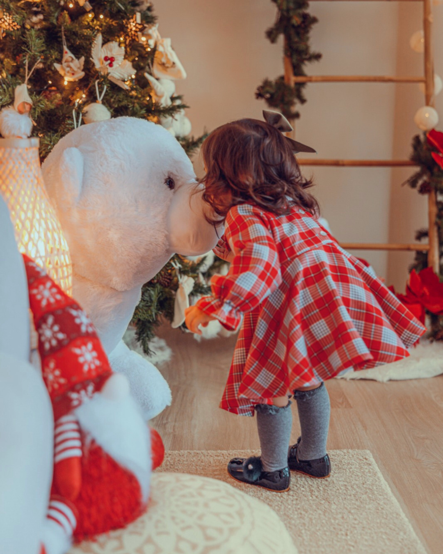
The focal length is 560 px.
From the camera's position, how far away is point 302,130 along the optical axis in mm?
2572

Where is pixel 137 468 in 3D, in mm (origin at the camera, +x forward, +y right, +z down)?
(590, -89, 201)

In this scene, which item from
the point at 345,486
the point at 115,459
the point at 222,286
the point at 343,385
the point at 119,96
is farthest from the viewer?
the point at 343,385

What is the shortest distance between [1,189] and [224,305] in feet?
1.40

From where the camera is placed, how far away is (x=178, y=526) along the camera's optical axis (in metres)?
0.60

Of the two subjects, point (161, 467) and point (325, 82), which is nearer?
point (161, 467)

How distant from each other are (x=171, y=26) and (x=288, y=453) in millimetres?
2005

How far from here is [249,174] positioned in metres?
1.08

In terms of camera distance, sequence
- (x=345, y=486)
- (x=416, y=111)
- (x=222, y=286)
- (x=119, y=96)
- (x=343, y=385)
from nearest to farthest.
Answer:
(x=222, y=286), (x=345, y=486), (x=119, y=96), (x=343, y=385), (x=416, y=111)

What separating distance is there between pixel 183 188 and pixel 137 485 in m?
0.69

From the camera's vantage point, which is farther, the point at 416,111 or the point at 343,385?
the point at 416,111

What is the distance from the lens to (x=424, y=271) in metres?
1.99

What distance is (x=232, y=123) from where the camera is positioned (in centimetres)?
112

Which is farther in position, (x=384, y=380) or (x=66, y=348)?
(x=384, y=380)

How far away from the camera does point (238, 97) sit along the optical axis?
257cm

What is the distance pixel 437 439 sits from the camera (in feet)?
4.52

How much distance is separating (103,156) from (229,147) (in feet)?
0.84

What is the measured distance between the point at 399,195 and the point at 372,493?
1701 mm

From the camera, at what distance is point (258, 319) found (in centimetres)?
108

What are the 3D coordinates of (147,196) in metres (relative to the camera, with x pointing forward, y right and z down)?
(1.14, -0.15, -0.16)

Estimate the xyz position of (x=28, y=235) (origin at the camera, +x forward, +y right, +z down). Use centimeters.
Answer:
(94, -32, -7)

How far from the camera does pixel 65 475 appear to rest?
0.57m

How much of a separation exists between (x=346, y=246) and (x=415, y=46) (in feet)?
2.62
